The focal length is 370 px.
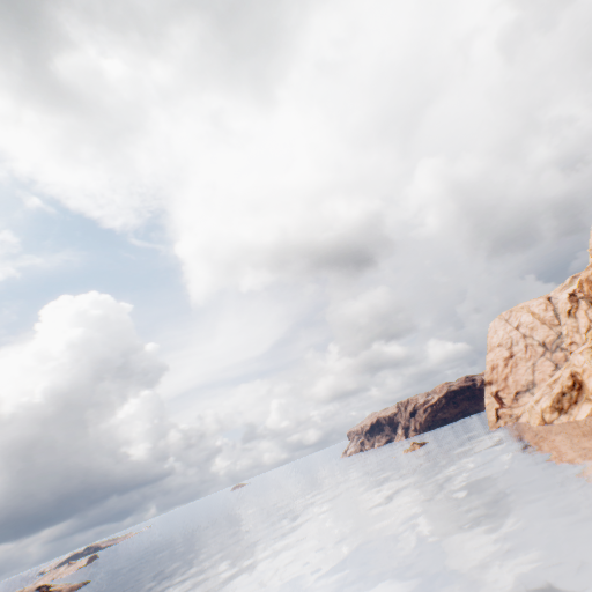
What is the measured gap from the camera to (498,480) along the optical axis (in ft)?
162

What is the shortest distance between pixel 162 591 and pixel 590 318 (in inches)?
3764

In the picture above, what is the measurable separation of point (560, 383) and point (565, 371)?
290 centimetres

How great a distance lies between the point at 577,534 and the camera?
27.8 meters

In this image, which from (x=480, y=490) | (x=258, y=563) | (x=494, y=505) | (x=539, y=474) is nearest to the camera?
(x=494, y=505)

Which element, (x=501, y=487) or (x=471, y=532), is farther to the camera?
(x=501, y=487)

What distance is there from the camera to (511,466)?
2090 inches

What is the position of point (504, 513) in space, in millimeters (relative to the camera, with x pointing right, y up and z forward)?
(21793, -22413, 37453)

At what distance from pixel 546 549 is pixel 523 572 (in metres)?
3.40

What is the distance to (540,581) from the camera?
79.4ft

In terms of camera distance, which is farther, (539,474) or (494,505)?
(539,474)

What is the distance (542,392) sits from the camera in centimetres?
7596

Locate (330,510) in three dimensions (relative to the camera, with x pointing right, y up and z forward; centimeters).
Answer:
(743, -4302, 7566)

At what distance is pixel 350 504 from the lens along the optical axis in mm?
73046

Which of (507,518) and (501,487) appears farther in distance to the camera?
(501,487)

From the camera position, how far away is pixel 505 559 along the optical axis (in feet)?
94.8

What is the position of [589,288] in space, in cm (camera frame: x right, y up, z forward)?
(6093, 171, 7220)

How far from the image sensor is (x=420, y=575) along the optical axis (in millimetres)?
32333

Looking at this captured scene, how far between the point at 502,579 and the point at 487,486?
84.3 feet

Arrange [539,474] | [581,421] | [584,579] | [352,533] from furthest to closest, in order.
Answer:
[581,421] → [352,533] → [539,474] → [584,579]

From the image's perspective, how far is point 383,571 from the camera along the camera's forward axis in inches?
1423

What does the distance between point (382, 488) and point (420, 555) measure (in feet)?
140

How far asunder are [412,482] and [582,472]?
35445 mm
